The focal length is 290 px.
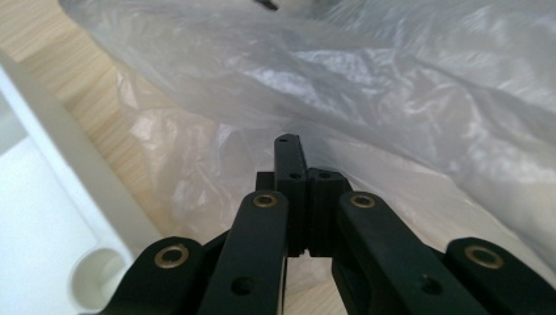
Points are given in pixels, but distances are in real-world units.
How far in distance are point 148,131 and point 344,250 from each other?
0.490ft

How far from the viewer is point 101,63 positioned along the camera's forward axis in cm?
21.1

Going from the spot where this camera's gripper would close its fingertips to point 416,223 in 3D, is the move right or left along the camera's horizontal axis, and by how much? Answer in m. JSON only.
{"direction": "right", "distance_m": 0.059}

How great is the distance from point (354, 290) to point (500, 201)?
0.11 metres

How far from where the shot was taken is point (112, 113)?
7.61 inches

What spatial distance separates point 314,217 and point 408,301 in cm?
4.0

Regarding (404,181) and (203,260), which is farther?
(404,181)

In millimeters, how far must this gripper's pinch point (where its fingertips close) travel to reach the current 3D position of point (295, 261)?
62

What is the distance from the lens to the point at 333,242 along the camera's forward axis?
0.08m

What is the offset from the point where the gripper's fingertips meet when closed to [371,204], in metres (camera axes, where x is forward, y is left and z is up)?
(-0.038, -0.015, -0.005)

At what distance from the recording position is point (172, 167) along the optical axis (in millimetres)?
169

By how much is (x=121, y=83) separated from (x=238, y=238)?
0.605ft

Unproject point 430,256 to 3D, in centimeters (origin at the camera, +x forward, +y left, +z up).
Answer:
(5.6, -3.0, -2.0)

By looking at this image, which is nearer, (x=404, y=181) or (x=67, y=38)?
(x=404, y=181)

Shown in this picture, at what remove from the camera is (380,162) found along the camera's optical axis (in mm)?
152

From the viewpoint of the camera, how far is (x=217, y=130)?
0.557 feet

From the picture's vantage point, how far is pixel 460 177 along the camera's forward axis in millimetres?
142

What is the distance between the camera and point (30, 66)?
215 mm

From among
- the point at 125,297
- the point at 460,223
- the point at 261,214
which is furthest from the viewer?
the point at 460,223

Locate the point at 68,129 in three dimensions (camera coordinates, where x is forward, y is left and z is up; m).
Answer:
(0.154, 0.114, 0.015)

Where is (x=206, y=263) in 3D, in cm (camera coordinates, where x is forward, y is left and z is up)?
(6.3, 1.6, -2.3)

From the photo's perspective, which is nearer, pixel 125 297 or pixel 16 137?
pixel 125 297

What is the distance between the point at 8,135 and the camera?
19.0 cm

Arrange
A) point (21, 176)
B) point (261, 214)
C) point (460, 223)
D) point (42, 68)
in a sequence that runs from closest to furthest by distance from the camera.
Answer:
point (261, 214) → point (460, 223) → point (21, 176) → point (42, 68)

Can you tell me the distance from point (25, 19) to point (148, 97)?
0.15 m

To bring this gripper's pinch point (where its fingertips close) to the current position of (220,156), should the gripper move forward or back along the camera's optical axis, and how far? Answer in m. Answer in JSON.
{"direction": "forward", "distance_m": 0.052}

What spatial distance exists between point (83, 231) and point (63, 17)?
0.18 metres
